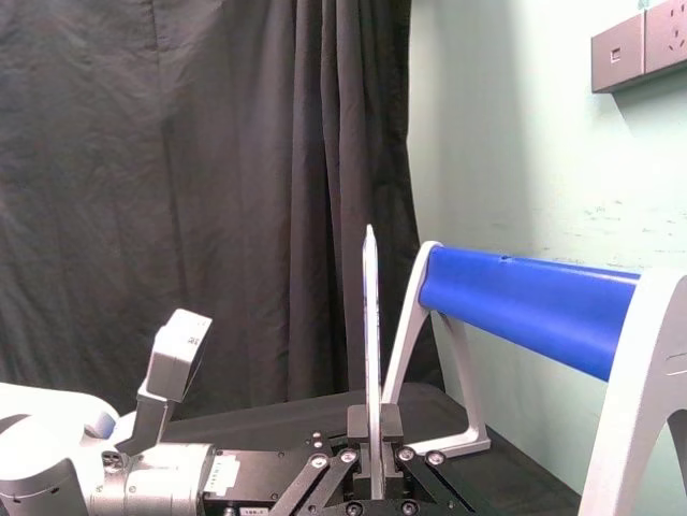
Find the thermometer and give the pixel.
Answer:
(370, 356)

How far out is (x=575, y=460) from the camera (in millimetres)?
813

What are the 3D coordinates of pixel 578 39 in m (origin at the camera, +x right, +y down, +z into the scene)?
(0.394, -0.386, 0.717)

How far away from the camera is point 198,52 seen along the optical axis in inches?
44.16

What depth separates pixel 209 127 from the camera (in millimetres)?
1137

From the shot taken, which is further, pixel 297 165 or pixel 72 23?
pixel 72 23

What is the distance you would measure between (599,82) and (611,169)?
138mm

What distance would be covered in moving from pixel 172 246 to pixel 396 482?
1162 mm

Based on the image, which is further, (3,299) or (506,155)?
(3,299)

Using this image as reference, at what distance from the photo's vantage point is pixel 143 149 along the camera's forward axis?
1.16 m

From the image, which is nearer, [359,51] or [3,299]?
[359,51]

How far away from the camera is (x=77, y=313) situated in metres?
1.22

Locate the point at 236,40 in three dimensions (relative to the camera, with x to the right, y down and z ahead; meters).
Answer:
(-0.294, -0.593, 1.110)

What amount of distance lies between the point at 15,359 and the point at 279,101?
108.3 centimetres

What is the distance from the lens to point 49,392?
1.158 ft

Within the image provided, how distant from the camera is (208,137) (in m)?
1.14

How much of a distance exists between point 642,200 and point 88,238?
51.70 inches

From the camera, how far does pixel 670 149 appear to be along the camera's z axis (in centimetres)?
59.1
